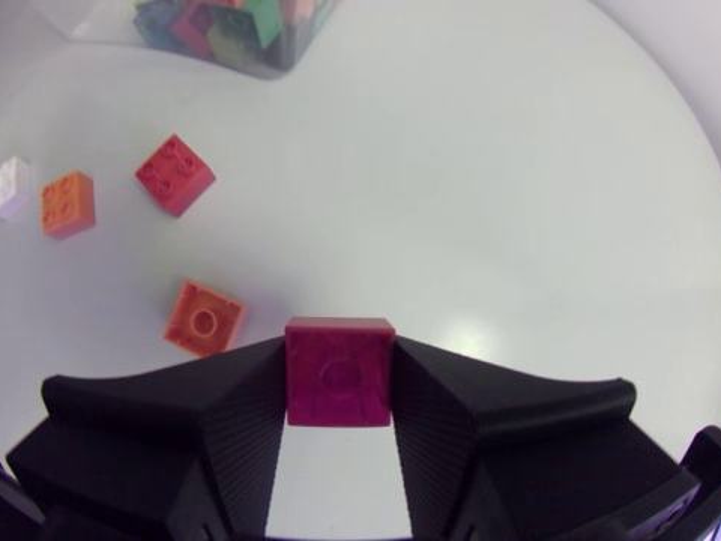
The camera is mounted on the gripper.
nearer the camera? point 290,27 or point 454,166
=> Point 290,27
Give me the range from the camera to point 555,283.
=> 7.8 inches
Checking: how far is point 359,528 from point 555,283?
=> 7.7 inches
I'm wondering how far point 365,211 is from point 454,166.
=> 2.5 inches
Work out how far point 365,211 is from the camera's viewpoint.
=> 7.2 inches
I'd like the distance from the camera to point 352,230.
=> 7.1 inches
